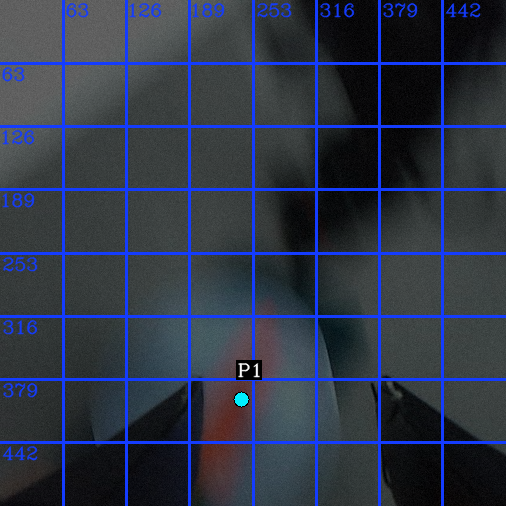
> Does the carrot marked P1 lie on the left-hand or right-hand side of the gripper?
The answer is left.
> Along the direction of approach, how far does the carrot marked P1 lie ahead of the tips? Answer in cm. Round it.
29 centimeters forward.
